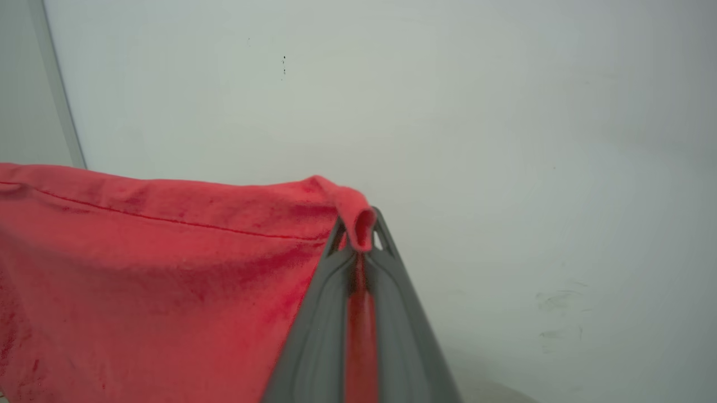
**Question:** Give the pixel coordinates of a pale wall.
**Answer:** (448, 112)

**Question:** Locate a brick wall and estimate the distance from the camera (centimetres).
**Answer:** No brick wall in view

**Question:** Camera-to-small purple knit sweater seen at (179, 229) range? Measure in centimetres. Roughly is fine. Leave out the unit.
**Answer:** Not in the image

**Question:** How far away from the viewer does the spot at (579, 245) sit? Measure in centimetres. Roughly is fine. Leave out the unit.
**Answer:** 53

